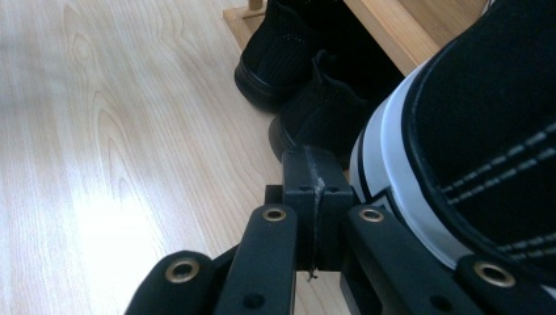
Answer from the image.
1. Now find how far the spot at column 58, row 181 is from the spot at column 227, row 202.
A: 6.6 in
B: 3.6 in
A
2. Measured from the camera, is the spot at column 192, row 54 farther than the spot at column 291, row 189?
A: No
B: Yes
B
3. distance camera the spot at column 227, row 202
A: 24.0 in
B: 7.8 in
C: 11.4 in
D: 16.5 in
C
4. what is distance of the spot at column 144, row 142 to the camera
A: 12.1 in
B: 5.7 in
A
5. As seen in the photo, which lies farther from the camera: the spot at column 408, row 46 or the spot at column 58, row 181?
A: the spot at column 408, row 46
B: the spot at column 58, row 181
B
6. Please tell me the depth of the spot at column 297, row 87 as seen from the camera.
A: 18.7 in
B: 4.4 in
C: 7.1 in
D: 11.5 in
D
